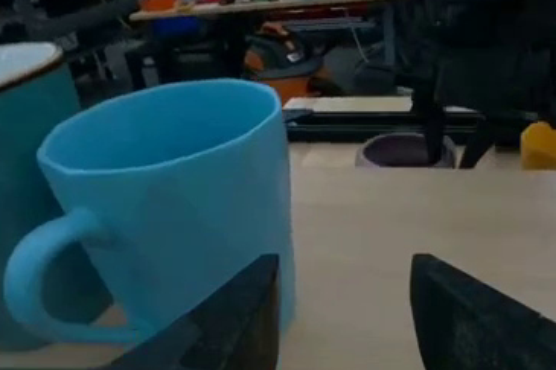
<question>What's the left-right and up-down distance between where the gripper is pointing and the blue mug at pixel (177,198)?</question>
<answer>left by 5.2 centimeters and up by 0.2 centimeters</answer>
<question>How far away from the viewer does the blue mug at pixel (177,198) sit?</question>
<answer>15.4 centimeters</answer>
